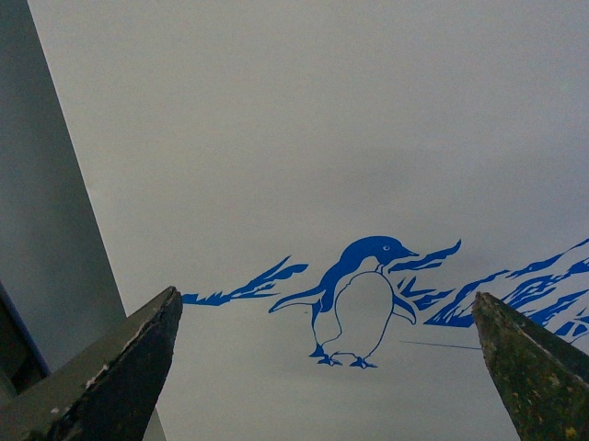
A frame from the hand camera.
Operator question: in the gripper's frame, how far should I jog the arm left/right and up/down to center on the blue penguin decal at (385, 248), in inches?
Go 2.0 in to the right and 2.5 in down.
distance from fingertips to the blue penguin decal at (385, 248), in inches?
I estimate 5.7 in.
